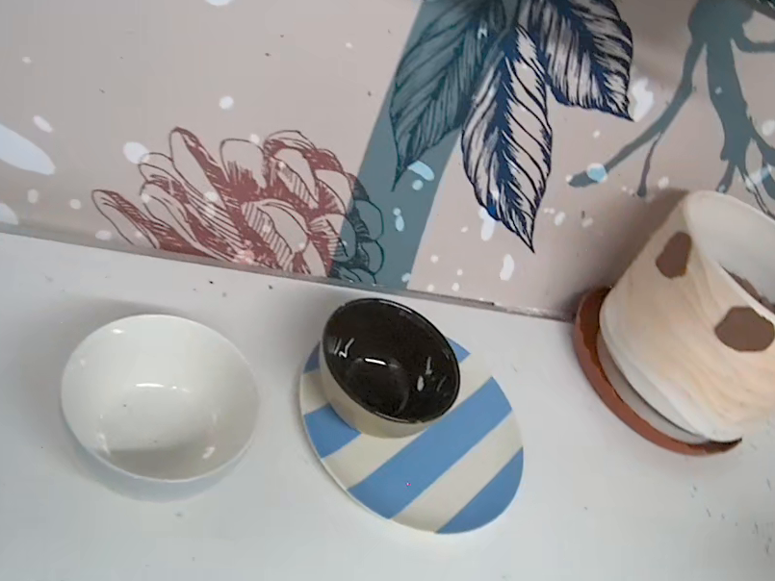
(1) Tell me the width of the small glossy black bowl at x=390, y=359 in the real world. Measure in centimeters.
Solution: About 10.9 cm
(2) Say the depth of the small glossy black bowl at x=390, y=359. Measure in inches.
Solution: About 21.1 in
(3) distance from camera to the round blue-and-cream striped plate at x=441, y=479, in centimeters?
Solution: About 52.1 cm
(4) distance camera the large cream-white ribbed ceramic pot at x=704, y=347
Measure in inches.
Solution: About 23.4 in
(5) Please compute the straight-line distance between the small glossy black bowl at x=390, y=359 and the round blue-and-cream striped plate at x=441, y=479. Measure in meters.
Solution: About 0.100 m
